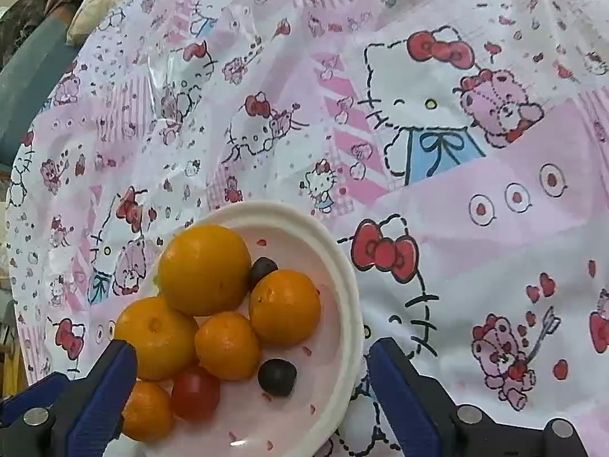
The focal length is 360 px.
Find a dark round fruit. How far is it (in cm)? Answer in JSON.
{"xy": [277, 375], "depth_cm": 19.9}
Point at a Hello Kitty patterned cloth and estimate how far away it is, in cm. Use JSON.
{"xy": [476, 70], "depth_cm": 17.8}
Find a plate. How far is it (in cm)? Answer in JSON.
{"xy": [258, 437], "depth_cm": 20.1}
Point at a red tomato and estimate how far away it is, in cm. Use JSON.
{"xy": [194, 398], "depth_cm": 22.0}
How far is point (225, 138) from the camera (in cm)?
28.8
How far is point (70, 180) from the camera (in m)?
0.448
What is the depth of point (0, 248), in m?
1.694
